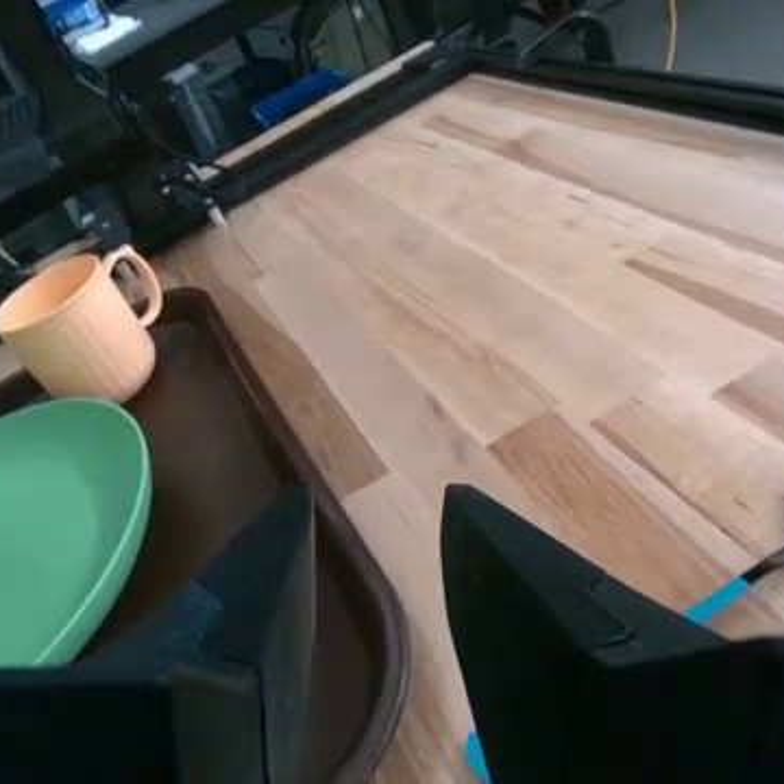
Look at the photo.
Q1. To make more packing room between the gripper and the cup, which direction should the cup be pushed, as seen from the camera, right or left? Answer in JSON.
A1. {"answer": "left"}

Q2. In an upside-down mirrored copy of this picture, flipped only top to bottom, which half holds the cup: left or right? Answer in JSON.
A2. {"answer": "left"}

